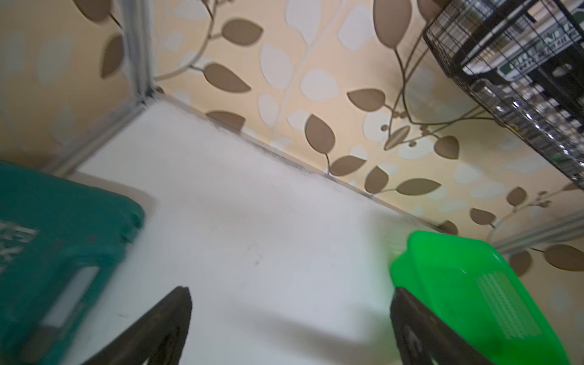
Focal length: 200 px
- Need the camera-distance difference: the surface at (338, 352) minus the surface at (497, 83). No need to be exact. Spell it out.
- sixty-eight millimetres
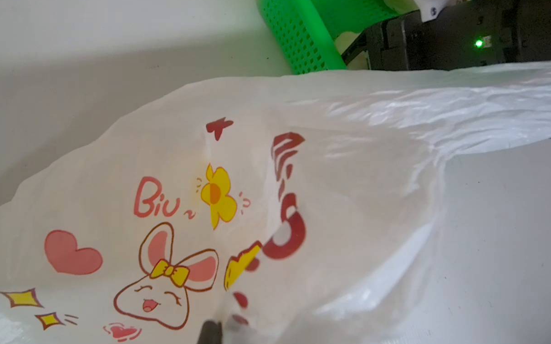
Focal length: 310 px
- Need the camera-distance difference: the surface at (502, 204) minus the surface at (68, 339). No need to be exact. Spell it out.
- three hundred twelve millimetres
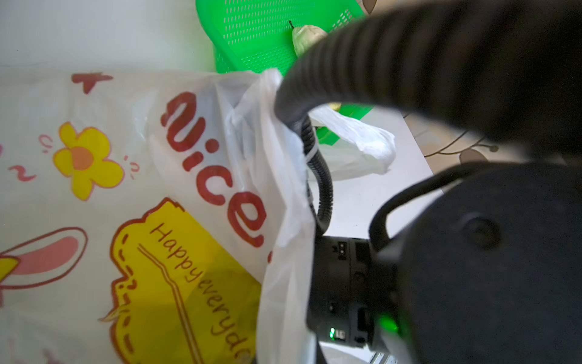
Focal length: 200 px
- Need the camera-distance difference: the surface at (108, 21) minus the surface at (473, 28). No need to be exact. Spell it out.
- two hundred sixty-six millimetres
